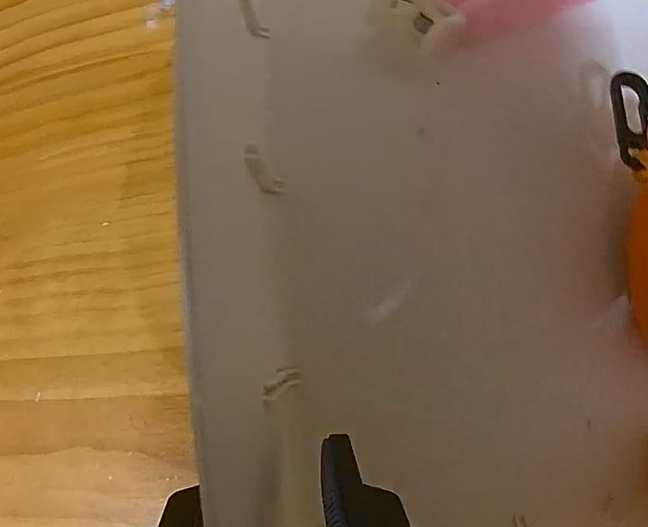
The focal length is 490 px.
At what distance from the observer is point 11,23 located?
0.920 feet

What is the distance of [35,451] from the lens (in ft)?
0.78

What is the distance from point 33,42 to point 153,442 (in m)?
0.28

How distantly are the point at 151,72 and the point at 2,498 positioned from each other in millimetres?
286

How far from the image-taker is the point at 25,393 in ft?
0.80

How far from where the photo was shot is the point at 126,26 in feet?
0.92

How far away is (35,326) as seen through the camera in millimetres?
249

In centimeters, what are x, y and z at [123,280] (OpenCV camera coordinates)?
(-11.0, 0.8, 25.5)

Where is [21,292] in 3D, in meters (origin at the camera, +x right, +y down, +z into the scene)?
(-0.179, 0.013, 0.252)

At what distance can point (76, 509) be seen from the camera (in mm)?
234

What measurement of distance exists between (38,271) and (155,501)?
0.15 metres

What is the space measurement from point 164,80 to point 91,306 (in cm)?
14.3

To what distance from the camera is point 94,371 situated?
247 millimetres

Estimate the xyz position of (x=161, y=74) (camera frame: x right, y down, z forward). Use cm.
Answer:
(-9.7, -11.9, 27.4)

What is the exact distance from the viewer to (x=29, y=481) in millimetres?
235

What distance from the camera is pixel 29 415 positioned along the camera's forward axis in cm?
24.1

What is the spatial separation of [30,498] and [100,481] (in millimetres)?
55
